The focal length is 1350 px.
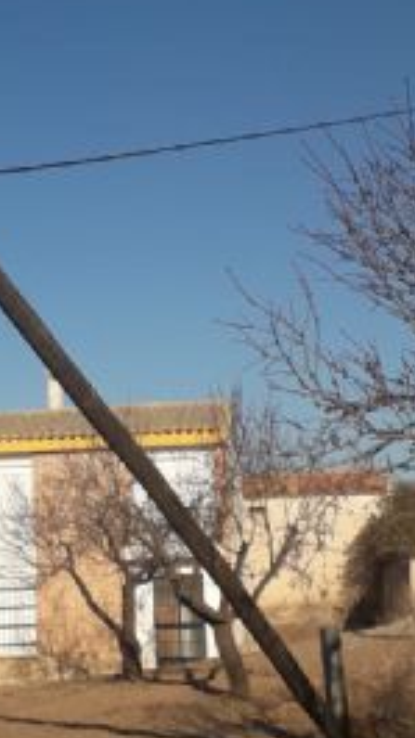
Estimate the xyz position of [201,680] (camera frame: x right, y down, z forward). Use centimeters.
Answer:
(-9, 488, 2100)

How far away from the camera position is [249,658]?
25.3 meters

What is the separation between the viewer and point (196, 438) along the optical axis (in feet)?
101

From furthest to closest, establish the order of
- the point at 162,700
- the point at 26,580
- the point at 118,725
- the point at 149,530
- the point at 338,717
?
1. the point at 26,580
2. the point at 149,530
3. the point at 162,700
4. the point at 118,725
5. the point at 338,717

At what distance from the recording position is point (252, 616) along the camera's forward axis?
10541 millimetres

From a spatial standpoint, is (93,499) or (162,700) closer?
(162,700)

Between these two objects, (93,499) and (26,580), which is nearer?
(93,499)

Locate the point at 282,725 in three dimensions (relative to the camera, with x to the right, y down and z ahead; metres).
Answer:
(0.75, 3.60, 13.58)

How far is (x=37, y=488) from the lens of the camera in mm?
32667

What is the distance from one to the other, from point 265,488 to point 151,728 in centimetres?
865

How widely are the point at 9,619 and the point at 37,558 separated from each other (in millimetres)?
2677

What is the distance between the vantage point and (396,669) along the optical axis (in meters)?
13.6

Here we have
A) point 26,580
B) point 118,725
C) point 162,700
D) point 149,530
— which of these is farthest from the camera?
point 26,580

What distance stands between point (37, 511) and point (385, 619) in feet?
26.0

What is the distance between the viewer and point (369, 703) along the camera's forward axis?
12.7 meters

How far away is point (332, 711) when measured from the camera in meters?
11.2

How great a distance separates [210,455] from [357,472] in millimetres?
18158

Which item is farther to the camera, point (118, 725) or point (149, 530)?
point (149, 530)

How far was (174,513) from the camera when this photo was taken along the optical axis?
10.3m

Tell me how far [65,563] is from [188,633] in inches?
271

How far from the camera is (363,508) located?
37.5 metres

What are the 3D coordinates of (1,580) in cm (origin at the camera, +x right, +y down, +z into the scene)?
(-506, 521, 3279)

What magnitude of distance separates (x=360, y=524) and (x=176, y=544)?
17247 millimetres
